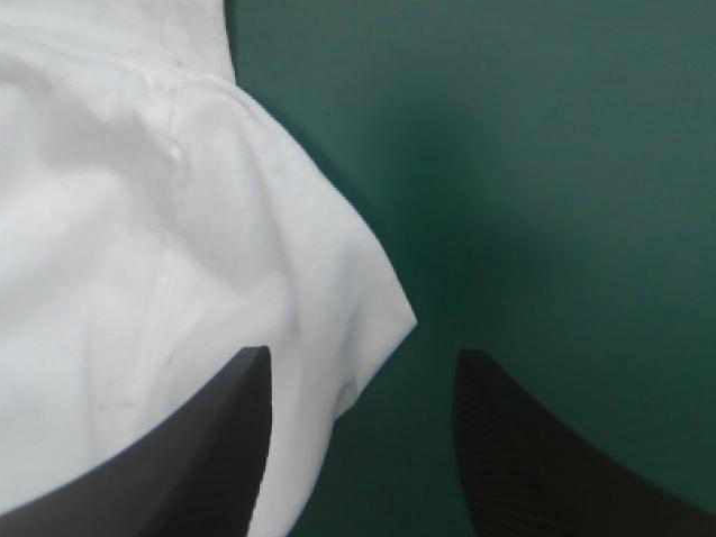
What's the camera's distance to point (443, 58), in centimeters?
17 cm from the camera.
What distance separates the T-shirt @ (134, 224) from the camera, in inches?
Close to 7 in.
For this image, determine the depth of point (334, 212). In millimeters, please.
Approximately 172 mm.
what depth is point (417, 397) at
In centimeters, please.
About 19 cm from the camera.
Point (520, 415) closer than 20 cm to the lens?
yes
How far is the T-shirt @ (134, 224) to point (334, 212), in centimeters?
7 cm or so.
